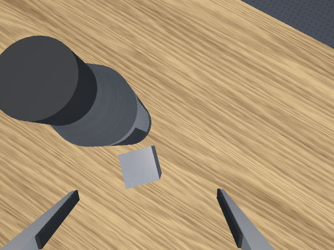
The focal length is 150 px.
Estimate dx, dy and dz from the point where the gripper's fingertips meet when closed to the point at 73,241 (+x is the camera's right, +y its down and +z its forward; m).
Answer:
(-0.080, 0.066, 0.038)

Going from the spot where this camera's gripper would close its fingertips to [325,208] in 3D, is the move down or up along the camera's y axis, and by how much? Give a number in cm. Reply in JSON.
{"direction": "down", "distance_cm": 3.0}

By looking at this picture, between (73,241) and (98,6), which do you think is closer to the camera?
(73,241)

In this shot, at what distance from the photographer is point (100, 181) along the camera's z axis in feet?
0.53

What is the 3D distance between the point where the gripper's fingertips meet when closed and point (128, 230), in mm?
71

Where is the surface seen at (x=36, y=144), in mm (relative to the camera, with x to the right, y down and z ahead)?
(-144, 21, 169)

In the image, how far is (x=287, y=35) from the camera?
0.18 metres

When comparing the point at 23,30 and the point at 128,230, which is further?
the point at 23,30

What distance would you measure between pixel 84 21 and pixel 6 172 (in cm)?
19.3

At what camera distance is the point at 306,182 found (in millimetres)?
157

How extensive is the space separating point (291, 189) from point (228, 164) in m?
0.07

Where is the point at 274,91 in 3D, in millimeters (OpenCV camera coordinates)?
(118, -37, 169)

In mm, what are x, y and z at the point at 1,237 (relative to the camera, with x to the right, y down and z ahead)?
(-172, 117, 158)

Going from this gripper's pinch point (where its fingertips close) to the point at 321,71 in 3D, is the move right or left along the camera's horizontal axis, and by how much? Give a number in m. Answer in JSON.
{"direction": "right", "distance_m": 0.187}

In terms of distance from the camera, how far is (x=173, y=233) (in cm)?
15.4

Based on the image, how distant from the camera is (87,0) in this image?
18.8 centimetres

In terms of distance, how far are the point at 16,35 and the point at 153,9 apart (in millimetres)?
168

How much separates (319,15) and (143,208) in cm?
176.6

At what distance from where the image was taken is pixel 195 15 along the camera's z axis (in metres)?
0.18

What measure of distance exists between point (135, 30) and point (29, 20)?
0.13 m

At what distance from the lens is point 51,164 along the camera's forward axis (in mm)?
166

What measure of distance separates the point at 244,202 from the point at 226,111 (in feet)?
0.31

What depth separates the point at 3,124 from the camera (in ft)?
0.56

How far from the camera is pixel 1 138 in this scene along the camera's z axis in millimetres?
170
